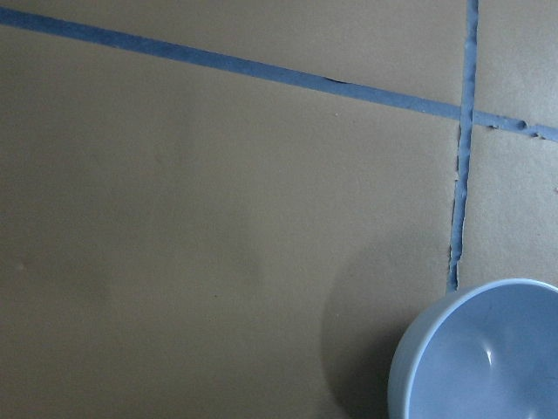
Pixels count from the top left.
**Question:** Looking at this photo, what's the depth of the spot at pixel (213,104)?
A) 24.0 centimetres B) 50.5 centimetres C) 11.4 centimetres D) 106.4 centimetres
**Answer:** A

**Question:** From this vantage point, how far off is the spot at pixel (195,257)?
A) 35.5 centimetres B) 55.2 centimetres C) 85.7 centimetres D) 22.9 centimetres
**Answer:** D

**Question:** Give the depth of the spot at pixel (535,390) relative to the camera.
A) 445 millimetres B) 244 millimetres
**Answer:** B

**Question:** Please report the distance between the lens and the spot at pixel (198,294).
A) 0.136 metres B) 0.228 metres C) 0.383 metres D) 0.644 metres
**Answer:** B

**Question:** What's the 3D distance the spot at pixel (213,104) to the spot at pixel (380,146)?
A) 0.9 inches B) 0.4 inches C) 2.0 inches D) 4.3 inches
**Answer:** D

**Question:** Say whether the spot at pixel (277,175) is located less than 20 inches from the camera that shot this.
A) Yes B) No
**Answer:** A

